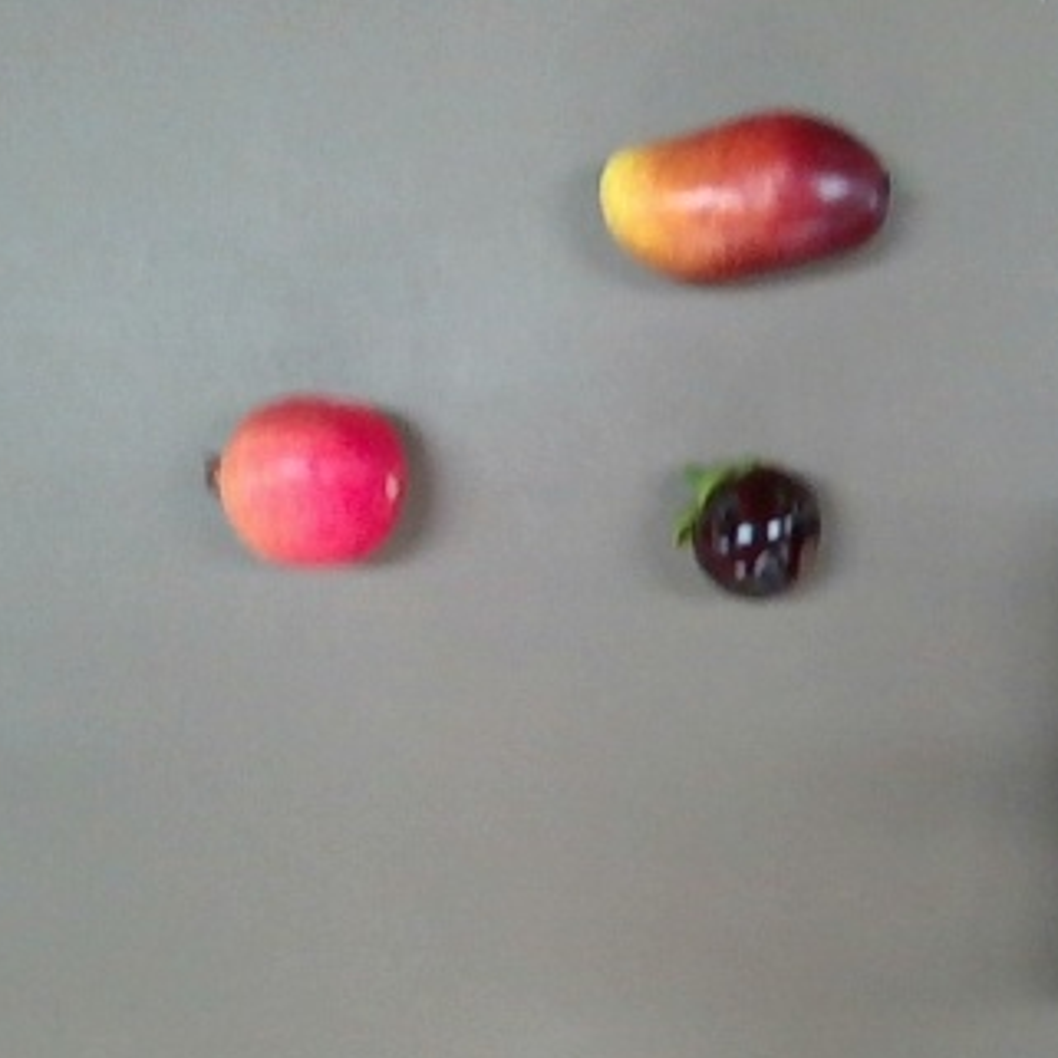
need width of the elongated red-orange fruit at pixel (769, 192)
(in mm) 61 millimetres
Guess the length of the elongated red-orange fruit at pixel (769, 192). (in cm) 11.8 centimetres
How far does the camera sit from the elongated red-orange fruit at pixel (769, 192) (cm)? 52.2 centimetres
